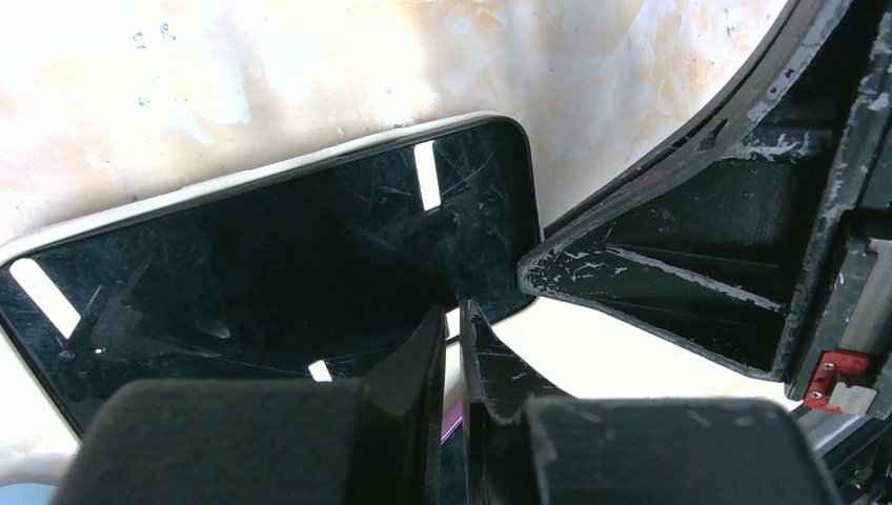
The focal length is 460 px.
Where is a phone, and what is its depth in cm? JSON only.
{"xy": [267, 274], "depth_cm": 12.9}
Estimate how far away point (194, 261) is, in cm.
12.0
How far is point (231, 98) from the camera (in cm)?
12.8
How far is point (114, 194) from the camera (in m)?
0.121
